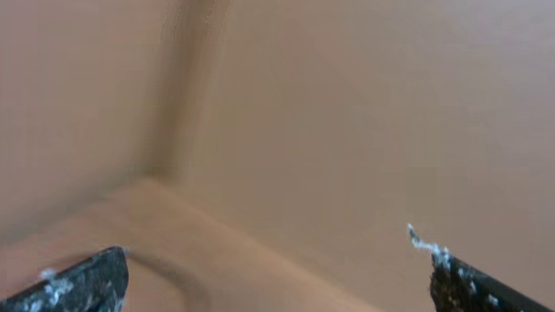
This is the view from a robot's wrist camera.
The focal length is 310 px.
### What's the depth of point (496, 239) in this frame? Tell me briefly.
40.4 centimetres.

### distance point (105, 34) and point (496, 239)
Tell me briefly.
Looks like 56.6 centimetres.

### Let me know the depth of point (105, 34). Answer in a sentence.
It's roughly 38.4 centimetres from the lens.

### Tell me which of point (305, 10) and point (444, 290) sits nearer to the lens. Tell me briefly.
Going with point (444, 290).

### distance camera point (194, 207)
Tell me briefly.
53.7 centimetres.

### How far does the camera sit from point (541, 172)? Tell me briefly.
Around 36.4 centimetres.

